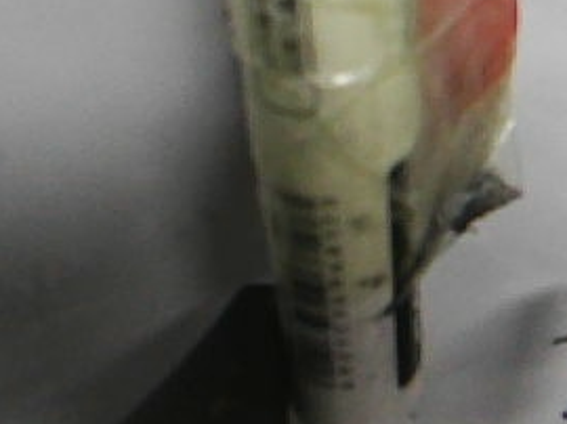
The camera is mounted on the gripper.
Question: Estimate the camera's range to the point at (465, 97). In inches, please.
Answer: ~4 inches

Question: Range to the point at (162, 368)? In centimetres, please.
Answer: ~14 centimetres

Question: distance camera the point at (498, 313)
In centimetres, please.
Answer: ~14 centimetres

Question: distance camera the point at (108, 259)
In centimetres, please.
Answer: ~13 centimetres

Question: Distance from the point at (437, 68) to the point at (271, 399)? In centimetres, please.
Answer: ~4 centimetres

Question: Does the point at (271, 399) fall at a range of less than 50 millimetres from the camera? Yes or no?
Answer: No

